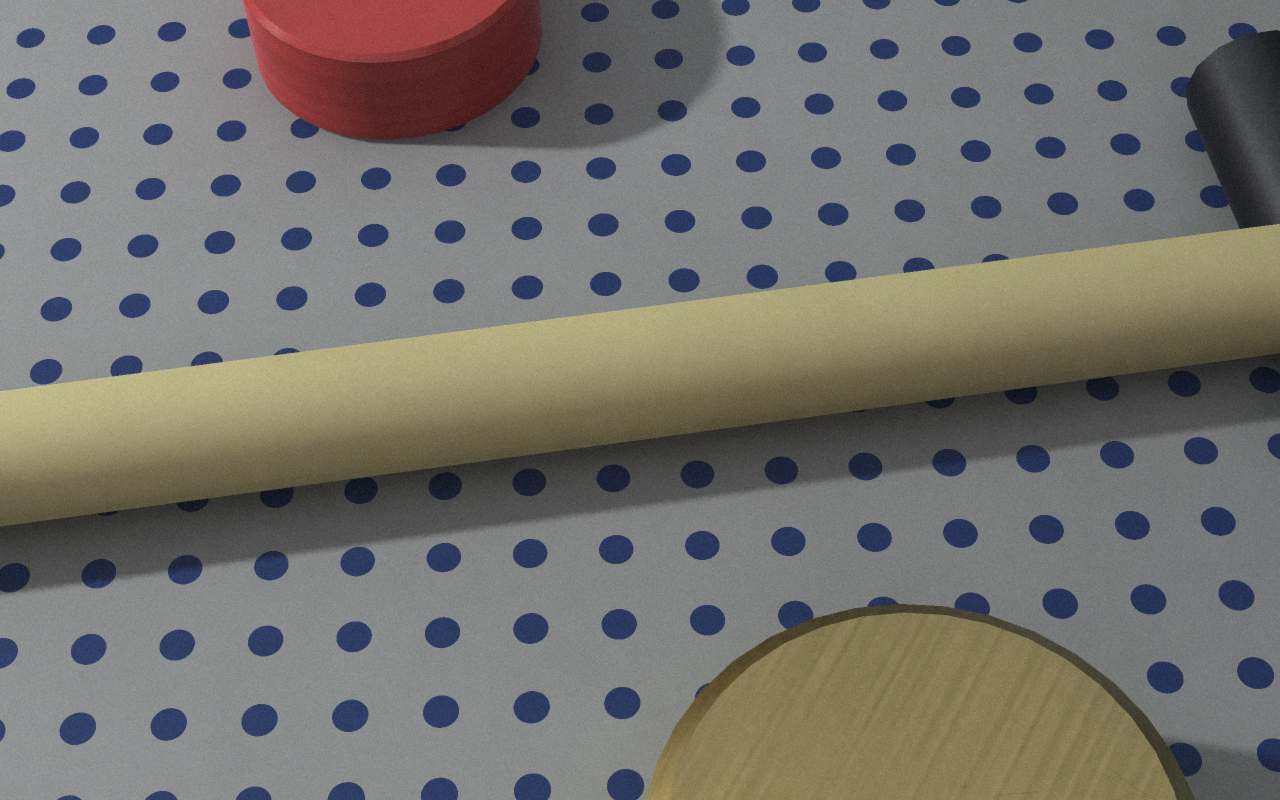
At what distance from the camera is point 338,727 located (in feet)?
1.180

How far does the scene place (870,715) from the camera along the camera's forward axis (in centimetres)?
32.0

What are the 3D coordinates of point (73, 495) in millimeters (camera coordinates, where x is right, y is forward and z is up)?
(-102, 371, -17)

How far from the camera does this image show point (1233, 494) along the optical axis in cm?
38.4

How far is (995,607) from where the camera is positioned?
37.1cm

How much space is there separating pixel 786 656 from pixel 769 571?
0.168 feet

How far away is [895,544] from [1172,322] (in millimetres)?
66

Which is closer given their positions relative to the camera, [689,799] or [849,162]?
[689,799]

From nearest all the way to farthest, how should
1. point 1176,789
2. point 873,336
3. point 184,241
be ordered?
point 1176,789, point 873,336, point 184,241

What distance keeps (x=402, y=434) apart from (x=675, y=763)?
89 millimetres

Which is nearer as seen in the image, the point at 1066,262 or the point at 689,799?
the point at 689,799

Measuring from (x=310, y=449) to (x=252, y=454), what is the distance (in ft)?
0.034

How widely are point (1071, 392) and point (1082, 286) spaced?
0.085ft

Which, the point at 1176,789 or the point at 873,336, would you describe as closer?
the point at 1176,789

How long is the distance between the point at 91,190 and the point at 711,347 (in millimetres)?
146

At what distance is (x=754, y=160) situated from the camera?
0.437 metres

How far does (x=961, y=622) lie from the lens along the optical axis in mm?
329

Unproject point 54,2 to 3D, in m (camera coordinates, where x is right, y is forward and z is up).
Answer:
(-0.133, 0.471, 0.090)

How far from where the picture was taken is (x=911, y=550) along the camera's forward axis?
1.242 ft

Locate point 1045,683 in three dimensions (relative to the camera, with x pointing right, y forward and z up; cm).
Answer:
(6.3, 32.2, -4.4)

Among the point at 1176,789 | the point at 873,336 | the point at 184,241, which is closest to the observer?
the point at 1176,789

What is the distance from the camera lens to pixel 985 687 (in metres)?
0.322

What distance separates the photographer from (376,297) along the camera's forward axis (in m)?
0.417
